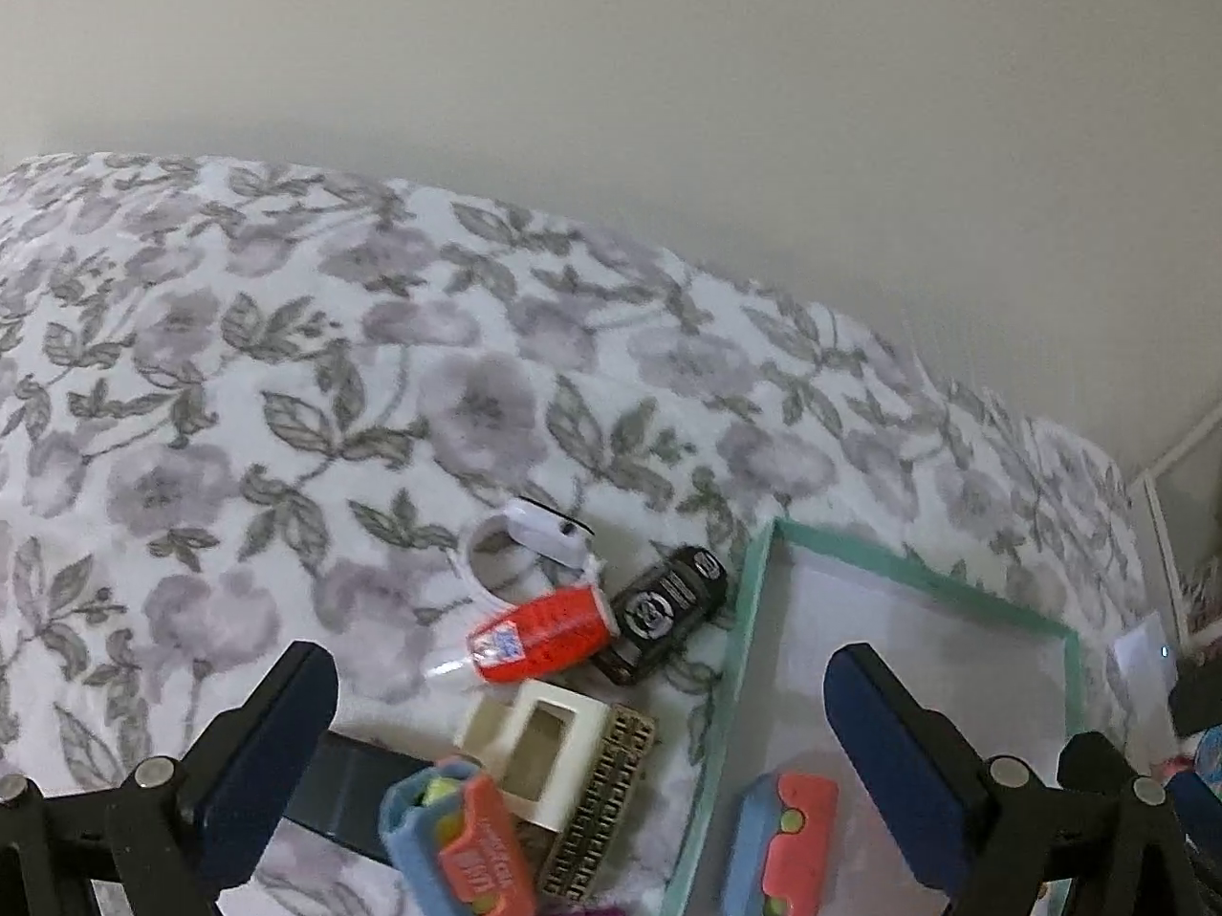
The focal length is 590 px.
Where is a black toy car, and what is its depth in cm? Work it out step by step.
Location: (662, 614)
Edges: (628, 585), (683, 641)
Span in the image = sqrt((683 - 628)**2 + (641 - 585)**2) = 78 px
True span ~ 3.3 cm
Depth = focal length * true span / span in the image = 590 * 3.3 / 78 = 25.0 cm
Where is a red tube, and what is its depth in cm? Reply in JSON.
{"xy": [545, 638], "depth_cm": 20.6}
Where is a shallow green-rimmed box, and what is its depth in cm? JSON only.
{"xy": [757, 590], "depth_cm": 23.4}
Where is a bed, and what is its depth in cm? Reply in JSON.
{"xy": [196, 399], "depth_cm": 26.8}
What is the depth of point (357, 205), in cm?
37.2
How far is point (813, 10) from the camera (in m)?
0.246
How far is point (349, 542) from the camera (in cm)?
24.7
